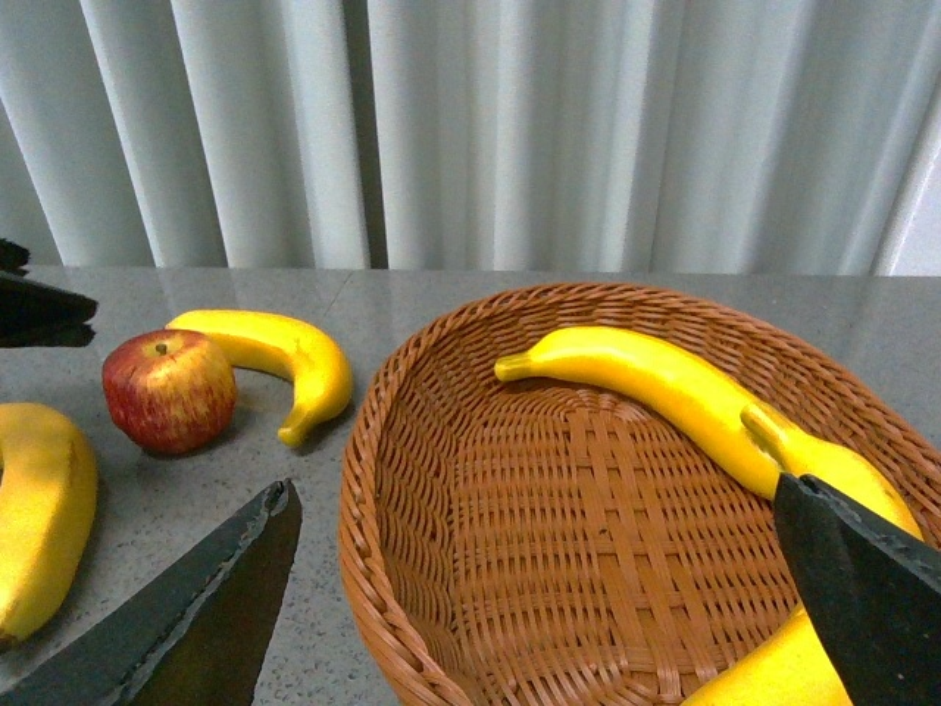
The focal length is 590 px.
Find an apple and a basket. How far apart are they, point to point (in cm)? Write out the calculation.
Apple: pixel (168, 381), depth ~ 32.8 cm
Basket: pixel (547, 547), depth ~ 27.9 cm
Offset across the image ~ 22.1 cm
Depth offset = 32.8 - 27.9 = 4.9 cm
Total distance = sqrt(offset across the image**2 + depth offset**2) = sqrt(22.1**2 + 4.9**2) = 22.6 cm
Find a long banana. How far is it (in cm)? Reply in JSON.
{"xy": [740, 430], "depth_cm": 30.4}
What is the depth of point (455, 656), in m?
0.228
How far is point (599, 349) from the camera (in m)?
0.372
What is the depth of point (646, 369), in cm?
35.3
